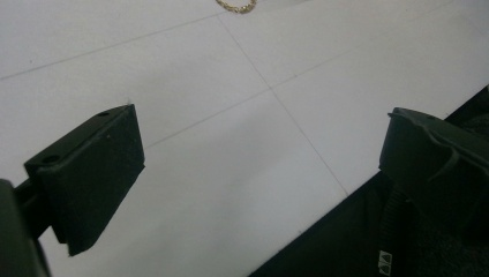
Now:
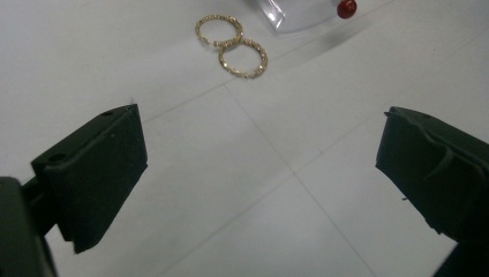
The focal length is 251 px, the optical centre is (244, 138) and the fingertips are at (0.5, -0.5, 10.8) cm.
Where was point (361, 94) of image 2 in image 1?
[337, 36]
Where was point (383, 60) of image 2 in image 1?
[360, 12]
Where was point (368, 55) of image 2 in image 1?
[347, 7]
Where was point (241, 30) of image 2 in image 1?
out of view
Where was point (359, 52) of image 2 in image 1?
[339, 3]
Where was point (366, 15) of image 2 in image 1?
out of view
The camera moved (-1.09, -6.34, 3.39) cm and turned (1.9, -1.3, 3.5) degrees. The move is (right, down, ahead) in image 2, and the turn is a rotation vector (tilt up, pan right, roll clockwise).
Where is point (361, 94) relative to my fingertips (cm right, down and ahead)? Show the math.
In image 1: (337, 36)
Lens distortion: small
With the camera's turn undone = (337, 36) rotated by (-1.9, 1.3, -3.5) degrees = (336, 39)
Shift in y = 39 - 94 = -55 px
Pixels from centre = 39 - 138 = -99 px
Depth = (focal length * move down - pixels from centre * move ahead) / shift = (251 * (-6.34) - (-99) * 3.39) / (-55) = (-1591.34 - (-335.61)) / (-55) = -1255.73 / (-55) = 22.8 cm
Right of the camera = (x - centre x) * depth / focal length = (361 - 244) * 22.8 / 251 = 10.6 cm
Down from the camera = (y - centre y) * depth / focal length = (94 - 138) * 22.8 / 251 = -4.0 cm
Offset = (right, down, depth) - fingertips = (10.6, -4.0, 22.8) - (0.5, -0.5, 10.8) = (10.1, -3.5, 12.0) cm
Between the fingers? no
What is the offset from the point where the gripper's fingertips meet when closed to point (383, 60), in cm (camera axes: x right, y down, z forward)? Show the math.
In image 1: (360, 12)
Lens distortion: small
With the camera's turn undone = (360, 12) rotated by (-1.9, 1.3, -3.5) degrees = (357, 14)
Shift in y = 14 - 60 = -46 px
Pixels from centre = 14 - 138 = -124 px
Depth = (focal length * move down - pixels from centre * move ahead) / shift = (251 * (-6.34) - (-124) * 3.39) / (-46) = (-1591.34 - (-420.36)) / (-46) = -1170.98 / (-46) = 25.5 cm
Right of the camera ~ 14.3 cm
Down from the camera ~ -8.0 cm
Offset = (right, down, depth) - fingertips = (14.3, -8.0, 25.5) - (0.5, -0.5, 10.8) = (13.8, -7.5, 14.7) cm
Between the fingers? no
